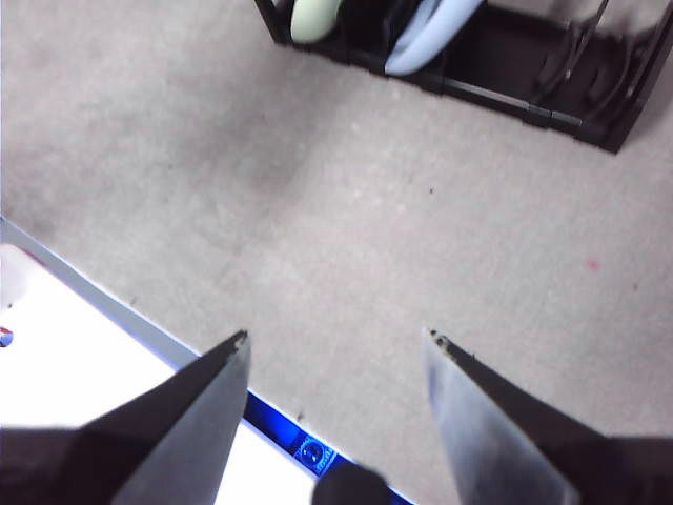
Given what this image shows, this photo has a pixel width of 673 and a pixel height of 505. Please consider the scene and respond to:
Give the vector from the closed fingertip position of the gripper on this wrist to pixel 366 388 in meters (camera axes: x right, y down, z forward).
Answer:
(0.019, 0.098, 0.292)

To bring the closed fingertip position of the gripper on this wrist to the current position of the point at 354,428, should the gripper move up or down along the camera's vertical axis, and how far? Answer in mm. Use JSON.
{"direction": "down", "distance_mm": 130}

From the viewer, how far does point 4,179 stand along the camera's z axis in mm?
596

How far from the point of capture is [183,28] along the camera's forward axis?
617 mm

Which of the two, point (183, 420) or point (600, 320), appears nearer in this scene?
point (183, 420)

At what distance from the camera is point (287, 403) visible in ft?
1.428

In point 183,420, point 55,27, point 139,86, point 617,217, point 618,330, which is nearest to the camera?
point 183,420

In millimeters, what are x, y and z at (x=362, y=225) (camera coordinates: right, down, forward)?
(17, -26, 476)

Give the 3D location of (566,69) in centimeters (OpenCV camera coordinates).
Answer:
(20.8, -17.1, 44.9)

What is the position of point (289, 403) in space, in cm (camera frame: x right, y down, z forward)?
(-5.1, 14.0, 43.5)

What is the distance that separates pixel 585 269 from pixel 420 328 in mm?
153

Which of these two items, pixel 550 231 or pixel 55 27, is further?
pixel 55 27

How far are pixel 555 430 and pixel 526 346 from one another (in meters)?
0.351

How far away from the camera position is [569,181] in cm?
44.6

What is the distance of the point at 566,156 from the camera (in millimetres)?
455

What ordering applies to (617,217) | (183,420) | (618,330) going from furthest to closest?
1. (617,217)
2. (618,330)
3. (183,420)

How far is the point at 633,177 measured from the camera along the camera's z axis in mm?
435

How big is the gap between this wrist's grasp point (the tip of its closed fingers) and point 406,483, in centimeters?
31.4

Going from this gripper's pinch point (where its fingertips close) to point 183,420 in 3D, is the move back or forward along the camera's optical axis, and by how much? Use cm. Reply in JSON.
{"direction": "back", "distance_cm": 4.9}

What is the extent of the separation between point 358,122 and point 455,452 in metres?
0.447

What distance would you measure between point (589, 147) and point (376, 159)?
0.203 m

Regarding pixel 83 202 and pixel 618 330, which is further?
pixel 83 202

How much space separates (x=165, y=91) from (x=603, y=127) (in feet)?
1.601

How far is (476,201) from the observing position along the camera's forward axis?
1.507ft

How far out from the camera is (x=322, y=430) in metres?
0.422

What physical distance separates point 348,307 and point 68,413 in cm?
30.1

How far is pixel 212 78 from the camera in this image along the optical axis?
579 mm
